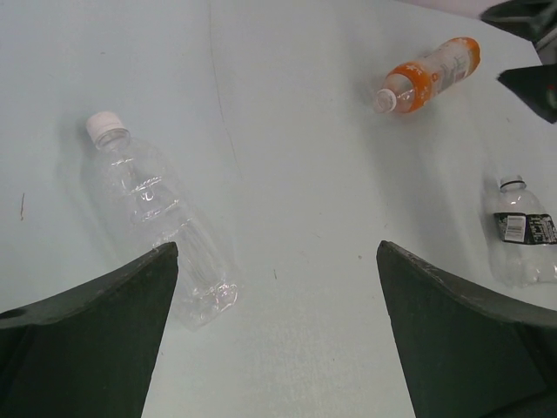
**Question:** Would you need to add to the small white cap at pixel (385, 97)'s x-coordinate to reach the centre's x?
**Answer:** no

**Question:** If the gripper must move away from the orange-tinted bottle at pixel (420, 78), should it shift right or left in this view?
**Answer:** left

